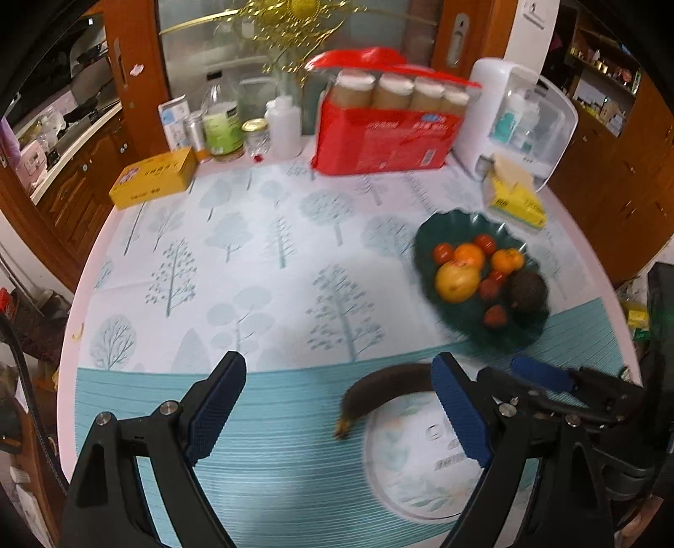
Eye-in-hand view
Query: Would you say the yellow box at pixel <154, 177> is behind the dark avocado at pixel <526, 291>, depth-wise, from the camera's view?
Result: yes
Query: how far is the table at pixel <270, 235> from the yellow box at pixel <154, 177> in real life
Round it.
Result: 0.28 m
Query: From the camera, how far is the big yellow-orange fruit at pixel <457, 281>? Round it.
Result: 0.28 m
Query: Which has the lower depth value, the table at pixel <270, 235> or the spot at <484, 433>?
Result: the spot at <484, 433>
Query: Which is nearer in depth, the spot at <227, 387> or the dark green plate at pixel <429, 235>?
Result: the spot at <227, 387>
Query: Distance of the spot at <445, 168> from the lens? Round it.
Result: 0.50 m
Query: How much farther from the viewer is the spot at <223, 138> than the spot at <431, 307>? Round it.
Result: 0.09 m
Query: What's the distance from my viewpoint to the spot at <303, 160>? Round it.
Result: 0.47 m
